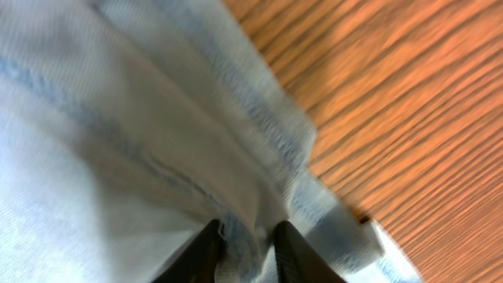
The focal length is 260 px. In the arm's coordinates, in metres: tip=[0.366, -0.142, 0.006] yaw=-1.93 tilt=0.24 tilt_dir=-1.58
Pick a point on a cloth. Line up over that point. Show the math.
Cloth: at (158, 136)
Going straight down, the gripper lands at: (246, 227)
Offset right in the picture: about -0.030 m
Offset up in the picture: about 0.036 m
Picture right, in the arm's axes = (cos(yaw), sin(yaw)) = (cos(-1.93), sin(-1.93)) = (-0.352, -0.936)
Picture up, in the arm's axes = (-sin(yaw), cos(yaw)) = (0.936, -0.352)
Move = offset right * picture right + offset up * picture up = -0.030 * (-0.352, -0.936) + 0.036 * (0.936, -0.352) = (0.044, 0.015) m
Goal = tip + move = (0.366, -0.142) + (0.044, 0.015) = (0.410, -0.127) m
Length of the move = sqrt(0.044^2 + 0.015^2) = 0.046 m
Lined up already (within 0.02 m)? 0.046 >= 0.02, so no
